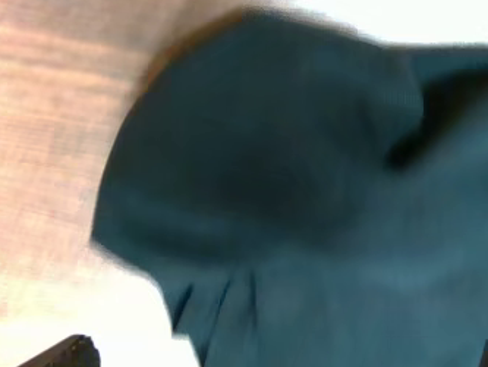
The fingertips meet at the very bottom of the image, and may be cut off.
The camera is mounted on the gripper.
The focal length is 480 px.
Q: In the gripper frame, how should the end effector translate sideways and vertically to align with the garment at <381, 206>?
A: To center the garment at <381, 206> on the tool axis, the gripper moves 4.3 centimeters right and 3.0 centimeters down.
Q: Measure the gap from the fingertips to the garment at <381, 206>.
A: The straight-line distance between the gripper tips and the garment at <381, 206> is 13.5 centimeters.
